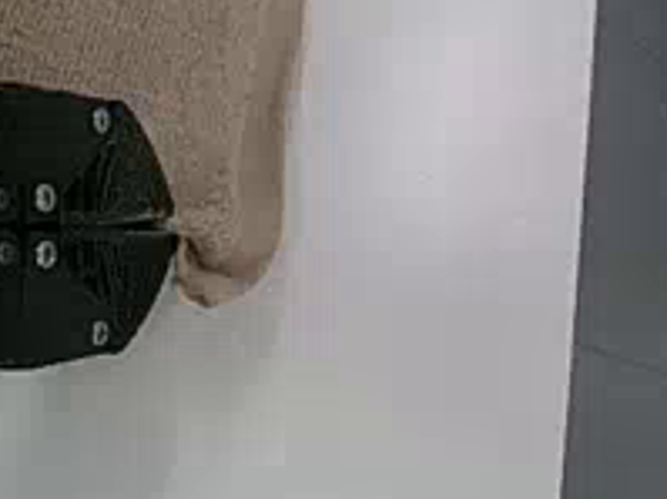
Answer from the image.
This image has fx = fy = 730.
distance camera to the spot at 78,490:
214 millimeters
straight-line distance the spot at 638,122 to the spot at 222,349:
1667 millimeters
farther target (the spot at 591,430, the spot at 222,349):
The spot at 591,430
